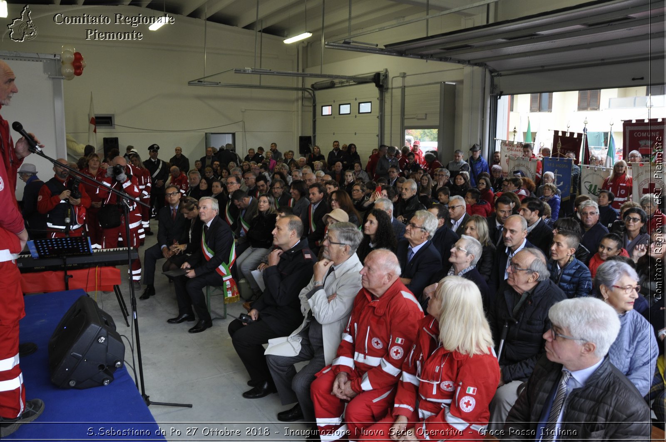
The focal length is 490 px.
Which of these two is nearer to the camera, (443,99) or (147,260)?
(147,260)

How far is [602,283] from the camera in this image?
9.16ft

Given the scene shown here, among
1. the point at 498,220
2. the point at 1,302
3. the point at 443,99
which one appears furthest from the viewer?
the point at 443,99

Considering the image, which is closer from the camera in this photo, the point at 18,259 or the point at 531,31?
the point at 18,259

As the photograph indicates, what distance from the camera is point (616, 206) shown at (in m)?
7.45

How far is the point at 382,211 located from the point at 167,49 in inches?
551

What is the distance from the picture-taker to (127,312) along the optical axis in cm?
514

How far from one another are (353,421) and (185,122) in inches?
611

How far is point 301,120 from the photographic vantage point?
1873 cm

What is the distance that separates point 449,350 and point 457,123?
34.8 ft

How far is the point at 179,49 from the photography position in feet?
53.4

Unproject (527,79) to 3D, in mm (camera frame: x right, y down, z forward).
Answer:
(4041, -2954, 10289)

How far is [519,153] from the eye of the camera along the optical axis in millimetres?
9953

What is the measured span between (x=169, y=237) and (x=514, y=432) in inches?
191

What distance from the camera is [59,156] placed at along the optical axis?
772cm

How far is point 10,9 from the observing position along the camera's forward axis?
12961mm

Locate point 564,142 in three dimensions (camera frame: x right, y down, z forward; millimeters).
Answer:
(4483, -1517, 9586)

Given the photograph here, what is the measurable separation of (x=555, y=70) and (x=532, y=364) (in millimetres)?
8605

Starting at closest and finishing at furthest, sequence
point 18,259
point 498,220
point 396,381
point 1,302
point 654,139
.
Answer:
1. point 1,302
2. point 396,381
3. point 18,259
4. point 498,220
5. point 654,139

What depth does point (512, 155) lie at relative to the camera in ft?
32.9

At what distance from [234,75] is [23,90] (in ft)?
33.9

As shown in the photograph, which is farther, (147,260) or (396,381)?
(147,260)

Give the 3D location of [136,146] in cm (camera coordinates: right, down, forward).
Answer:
(-629, -238, 1582)
